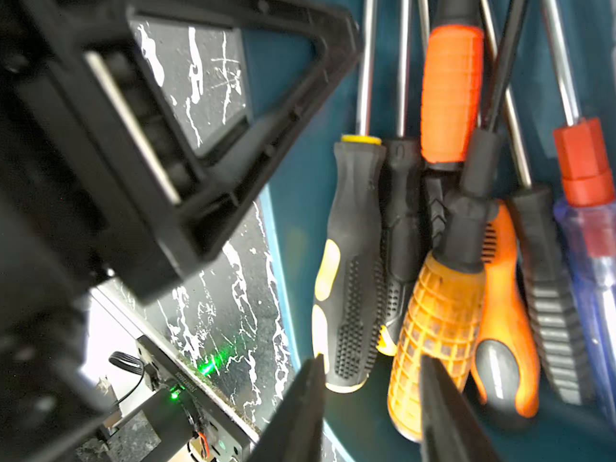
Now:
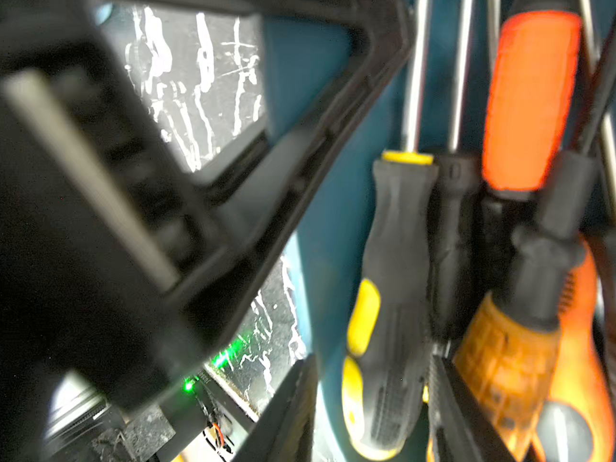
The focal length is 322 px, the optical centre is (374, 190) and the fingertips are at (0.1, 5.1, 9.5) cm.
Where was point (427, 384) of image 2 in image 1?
[381, 328]
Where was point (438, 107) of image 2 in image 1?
[387, 104]
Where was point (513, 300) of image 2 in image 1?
[446, 250]
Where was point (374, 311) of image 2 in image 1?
[335, 264]
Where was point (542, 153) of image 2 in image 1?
[461, 132]
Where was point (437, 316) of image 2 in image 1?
[392, 274]
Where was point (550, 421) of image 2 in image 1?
[485, 358]
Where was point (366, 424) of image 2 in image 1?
[331, 360]
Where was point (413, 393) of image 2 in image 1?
[369, 334]
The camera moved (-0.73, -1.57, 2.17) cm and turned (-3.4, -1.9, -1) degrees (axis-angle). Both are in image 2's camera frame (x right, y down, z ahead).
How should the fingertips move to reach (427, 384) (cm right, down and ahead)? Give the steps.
Match in image 1: (381, 328)
Lens distortion: small
Without the rotation = (381, 328) rotated by (3.4, 1.9, 1) degrees = (389, 306)
Parallax in y = 306 - 384 = -78 px
Pixels from centre = 306 - 190 = 116 px
Depth = (focal length * move down - pixels from centre * move ahead) / parallax = (322 * (-1.57) - 116 * 2.17) / (-78) = (-505.54 - 251.72) / (-78) = -757.26 / (-78) = 9.7 cm
Right of the camera ~ 1.6 cm
Down from the camera ~ 5.5 cm
Offset = (right, down, depth) - fingertips = (1.6, 5.5, 9.7) - (0.1, 5.1, 9.5) = (1.5, 0.4, 0.2) cm
Would the fingertips close on that exact spot? yes
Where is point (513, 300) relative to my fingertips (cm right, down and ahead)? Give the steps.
Match in image 1: (446, 250)
Lens distortion: small
Without the rotation = (446, 250) rotated by (3.4, 1.9, 1) degrees = (456, 232)
Parallax in y = 232 - 300 = -68 px
Pixels from centre = 232 - 190 = 42 px
Depth = (focal length * move down - pixels from centre * move ahead) / parallax = (322 * (-1.57) - 42 * 2.17) / (-68) = (-505.54 - 91.14) / (-68) = -596.68 / (-68) = 8.8 cm
Right of the camera ~ 3.8 cm
Down from the camera ~ 2.8 cm
Offset = (right, down, depth) - fingertips = (3.8, 2.8, 8.8) - (0.1, 5.1, 9.5) = (3.7, -2.3, -0.7) cm
Would the fingertips close on that exact spot? no
